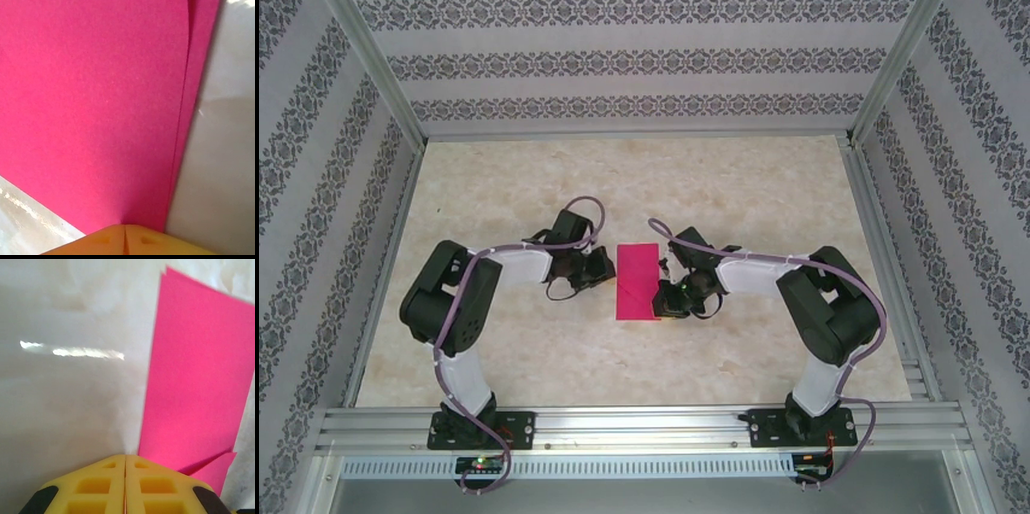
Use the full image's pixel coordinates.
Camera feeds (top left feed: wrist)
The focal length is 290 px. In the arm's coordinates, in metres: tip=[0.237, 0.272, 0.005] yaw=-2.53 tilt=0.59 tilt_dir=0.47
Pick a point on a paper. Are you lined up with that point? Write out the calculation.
Paper: pixel (75, 81)
Where the gripper would land: (129, 238)
Offset right in the picture ~ -0.015 m
Offset up in the picture ~ 0.050 m
Picture right, in the arm's axes = (cos(yaw), sin(yaw)) = (cos(-2.53), sin(-2.53)) = (-0.819, -0.574)
Picture up, in the arm's axes = (-sin(yaw), cos(yaw)) = (0.574, -0.819)
Move = offset right * picture right + offset up * picture up = -0.015 * (-0.819, -0.574) + 0.050 * (0.574, -0.819) = (0.041, -0.032) m
Goal = tip + move = (0.237, 0.272) + (0.041, -0.032) = (0.278, 0.240) m
Distance to move = sqrt(0.041**2 + (-0.032)**2) = 0.052 m
Lined up (within 0.02 m)? 0.052 >= 0.02, so no
